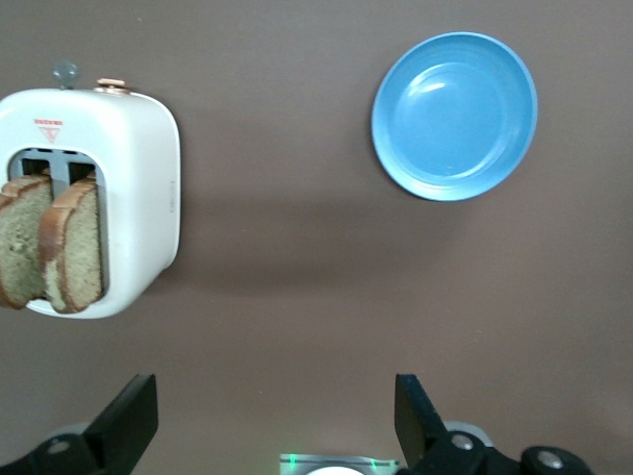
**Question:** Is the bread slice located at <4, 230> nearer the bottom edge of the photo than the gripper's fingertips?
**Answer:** nope

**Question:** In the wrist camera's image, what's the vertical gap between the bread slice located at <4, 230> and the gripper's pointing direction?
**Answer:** up 47 mm

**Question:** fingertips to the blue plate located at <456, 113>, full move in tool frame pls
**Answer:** right 202 mm, up 178 mm, forward 357 mm

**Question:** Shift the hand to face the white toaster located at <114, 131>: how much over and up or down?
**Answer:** left 160 mm, up 132 mm

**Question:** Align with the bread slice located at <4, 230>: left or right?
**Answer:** left

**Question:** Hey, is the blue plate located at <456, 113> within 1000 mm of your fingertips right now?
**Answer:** yep

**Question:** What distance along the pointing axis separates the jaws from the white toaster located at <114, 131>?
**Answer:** 208 mm

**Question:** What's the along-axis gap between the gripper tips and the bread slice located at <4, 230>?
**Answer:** 164 mm

